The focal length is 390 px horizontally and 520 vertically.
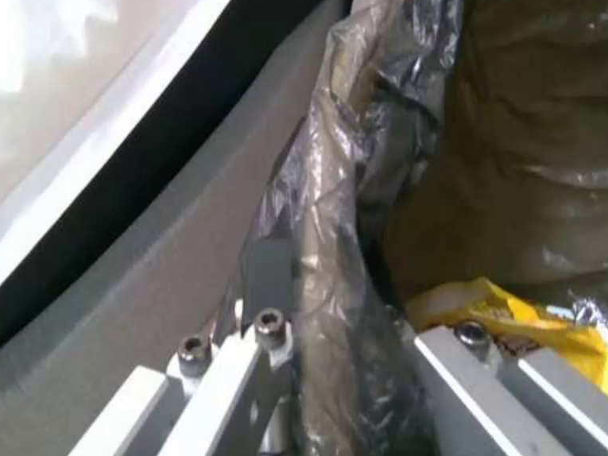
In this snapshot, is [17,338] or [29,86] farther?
[17,338]

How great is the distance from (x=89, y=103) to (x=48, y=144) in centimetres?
4.1

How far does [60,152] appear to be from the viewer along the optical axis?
0.306 metres

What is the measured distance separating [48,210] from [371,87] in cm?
30.0

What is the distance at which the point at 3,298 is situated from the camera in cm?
32.9

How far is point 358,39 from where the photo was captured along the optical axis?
5.60 inches

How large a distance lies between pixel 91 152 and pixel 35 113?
5.4cm

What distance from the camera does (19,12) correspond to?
24.4 centimetres

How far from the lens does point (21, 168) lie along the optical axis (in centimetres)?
28.6

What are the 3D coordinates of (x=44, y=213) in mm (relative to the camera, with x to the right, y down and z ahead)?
(-222, -9, 315)

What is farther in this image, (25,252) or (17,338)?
(17,338)

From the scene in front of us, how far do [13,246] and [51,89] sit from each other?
0.108 metres

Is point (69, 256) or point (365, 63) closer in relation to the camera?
point (365, 63)

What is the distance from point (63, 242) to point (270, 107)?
12.74 inches

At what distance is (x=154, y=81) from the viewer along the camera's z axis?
345 millimetres

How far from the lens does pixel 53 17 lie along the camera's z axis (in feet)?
0.856

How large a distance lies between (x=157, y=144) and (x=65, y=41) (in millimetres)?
136

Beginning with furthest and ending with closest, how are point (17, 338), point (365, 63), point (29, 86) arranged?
point (17, 338) > point (29, 86) > point (365, 63)

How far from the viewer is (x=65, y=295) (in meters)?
0.406

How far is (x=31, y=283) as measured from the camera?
34.9 cm

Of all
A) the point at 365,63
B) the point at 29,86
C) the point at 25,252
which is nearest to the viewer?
the point at 365,63

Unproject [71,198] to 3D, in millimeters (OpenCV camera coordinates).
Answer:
(-206, -20, 329)

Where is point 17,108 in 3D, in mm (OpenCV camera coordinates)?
(-209, -65, 264)
